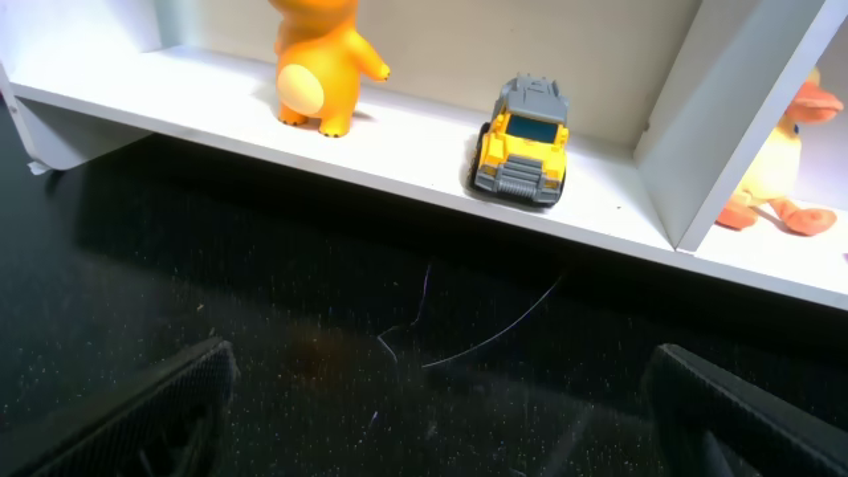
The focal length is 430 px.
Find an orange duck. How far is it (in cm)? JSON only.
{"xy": [317, 60], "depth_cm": 31.1}
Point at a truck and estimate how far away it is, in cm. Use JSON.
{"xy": [524, 138], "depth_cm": 27.7}
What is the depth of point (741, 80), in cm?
25.8
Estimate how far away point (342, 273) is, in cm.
35.4
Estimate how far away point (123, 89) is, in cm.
36.9
